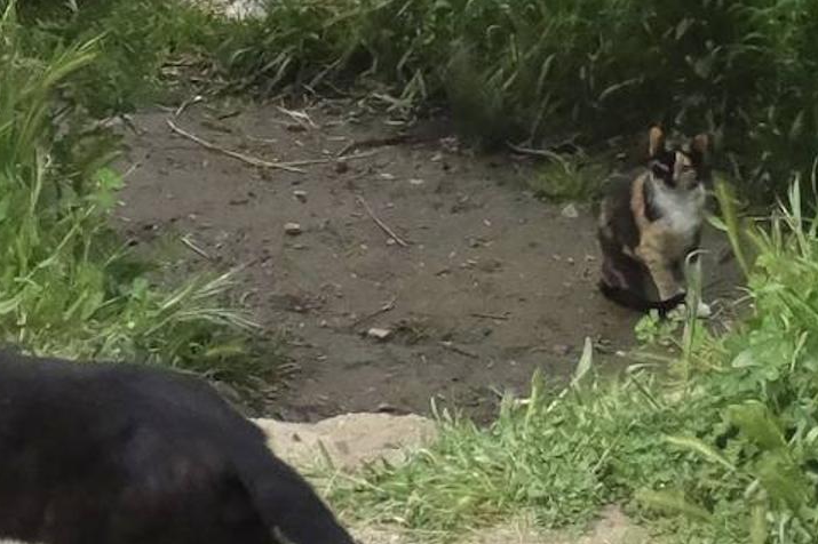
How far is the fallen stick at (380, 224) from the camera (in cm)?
910.2
